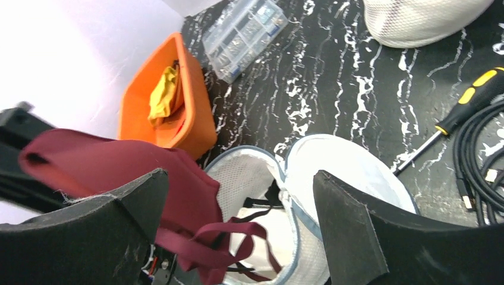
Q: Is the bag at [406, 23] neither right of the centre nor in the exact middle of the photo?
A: no
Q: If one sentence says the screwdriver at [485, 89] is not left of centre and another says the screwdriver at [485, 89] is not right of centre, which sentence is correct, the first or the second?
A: the first
